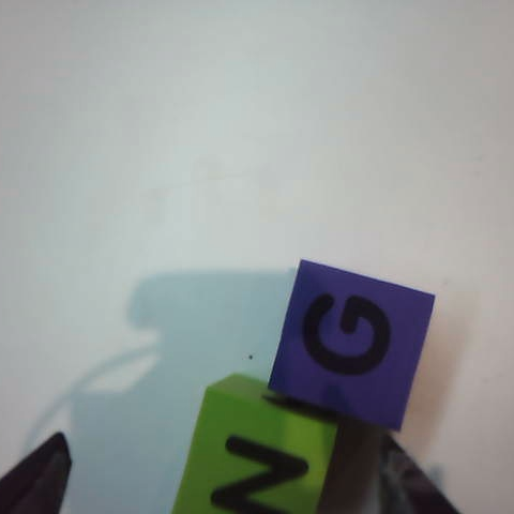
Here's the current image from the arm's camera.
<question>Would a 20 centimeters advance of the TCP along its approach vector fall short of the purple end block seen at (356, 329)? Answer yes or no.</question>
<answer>no</answer>
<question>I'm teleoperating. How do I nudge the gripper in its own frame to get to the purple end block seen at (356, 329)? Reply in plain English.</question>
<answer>In the tool frame, the offset from the fingertips to the purple end block seen at (356, 329) is 4.0 centimeters right, 2.8 centimeters down and 7.6 centimeters forward.</answer>
